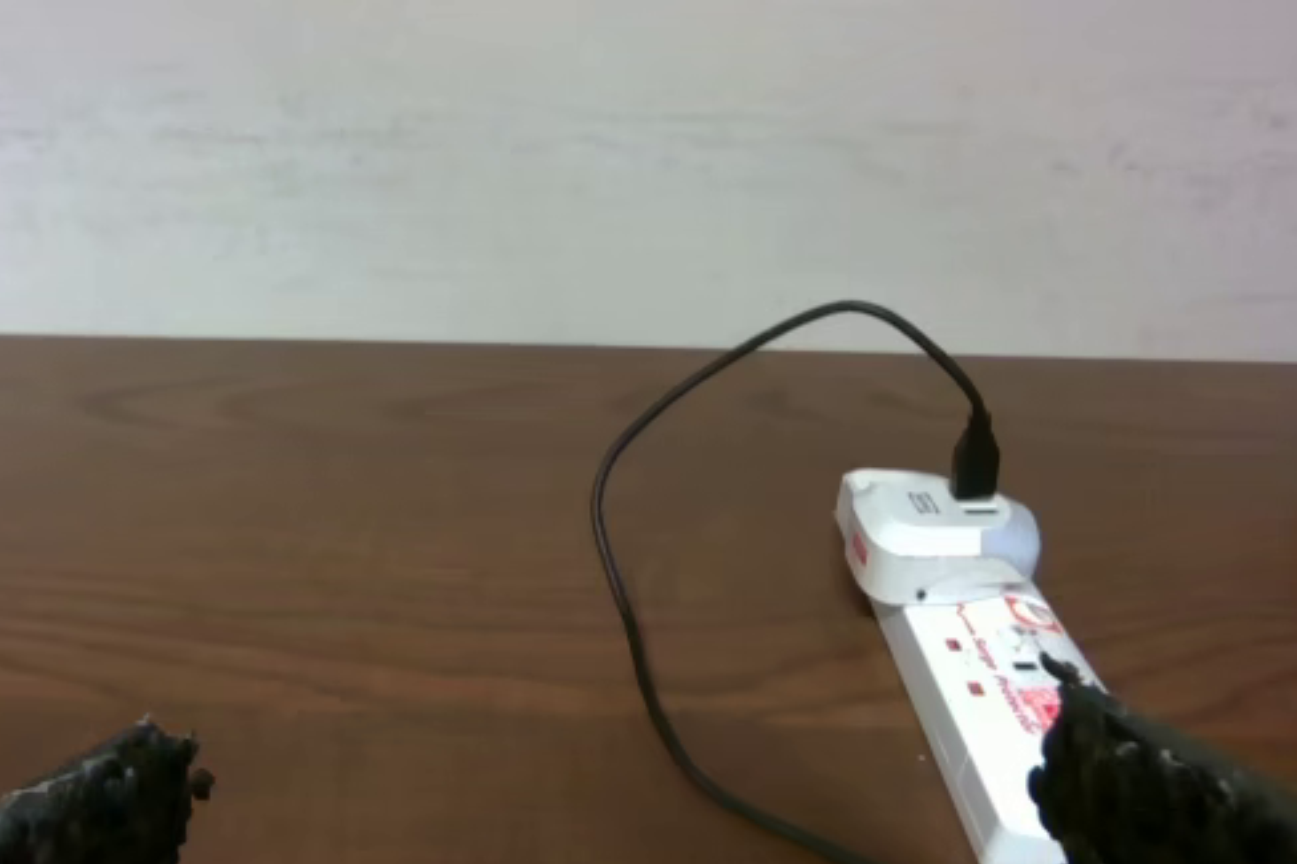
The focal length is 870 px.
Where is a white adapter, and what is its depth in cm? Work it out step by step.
Position in the image: (942, 554)
Edge pixels: (909, 695), (1062, 628)
Span in the image = √((1062 − 909)² + (695 − 628)²) = 167 px
Physical span ≈ 6.2 cm
Distance from the camera = focal length × physical span ÷ span in the image = 870 × 6.2 ÷ 167 = 32.3 cm
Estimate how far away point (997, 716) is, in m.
0.289
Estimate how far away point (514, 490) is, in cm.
44.5
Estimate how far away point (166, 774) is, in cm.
9.2
